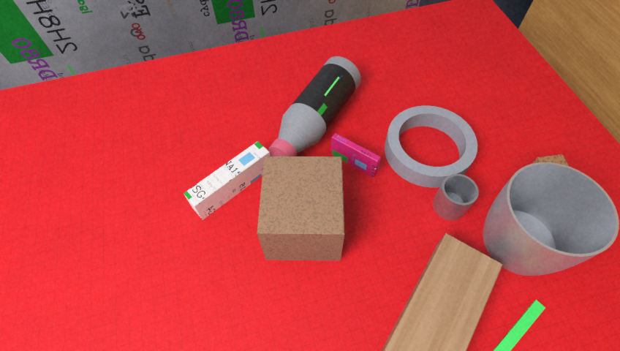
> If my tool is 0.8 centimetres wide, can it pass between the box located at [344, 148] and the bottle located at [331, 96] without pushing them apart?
yes
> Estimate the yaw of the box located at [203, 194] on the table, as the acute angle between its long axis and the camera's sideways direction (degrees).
43
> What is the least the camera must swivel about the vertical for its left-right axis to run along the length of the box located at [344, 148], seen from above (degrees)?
35
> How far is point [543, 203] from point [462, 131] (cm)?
11.3
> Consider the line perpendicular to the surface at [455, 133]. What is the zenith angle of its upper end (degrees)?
90
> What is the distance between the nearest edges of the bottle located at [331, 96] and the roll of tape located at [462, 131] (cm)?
6.1
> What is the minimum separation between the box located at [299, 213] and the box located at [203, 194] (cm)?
2.3
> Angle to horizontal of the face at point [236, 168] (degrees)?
0
